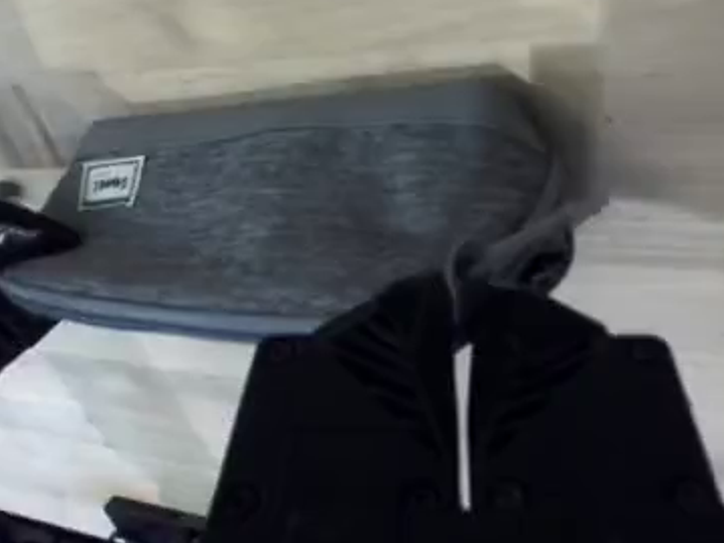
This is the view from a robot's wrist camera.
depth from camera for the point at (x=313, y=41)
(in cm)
From where the picture was taken, the point at (x=313, y=41) is about 28 centimeters away.
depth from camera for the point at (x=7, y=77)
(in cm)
From where the picture was taken, the point at (x=7, y=77) is about 37 centimeters away.
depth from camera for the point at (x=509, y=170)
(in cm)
From where the picture was taken, the point at (x=509, y=170) is about 22 centimeters away.
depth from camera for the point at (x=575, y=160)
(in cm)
From where the picture was taken, the point at (x=575, y=160) is about 25 centimeters away.
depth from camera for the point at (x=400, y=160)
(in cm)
From where the picture was taken, the point at (x=400, y=160) is about 23 centimeters away.
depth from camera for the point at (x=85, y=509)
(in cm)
From where the picture was taken, the point at (x=85, y=509) is about 65 centimeters away.
